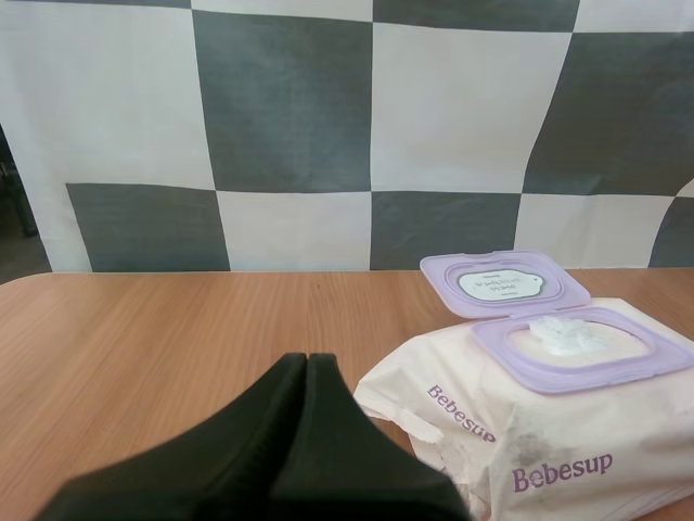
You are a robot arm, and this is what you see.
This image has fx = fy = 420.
| distance camera to point 568,189 | 16.7in |
| viewer distance to the white wipe at pixel 564,331 | 9.5in |
| range to point 614,405 | 8.0in |
| closer to camera (point 39,183 vs point 655,340) | point 655,340 |
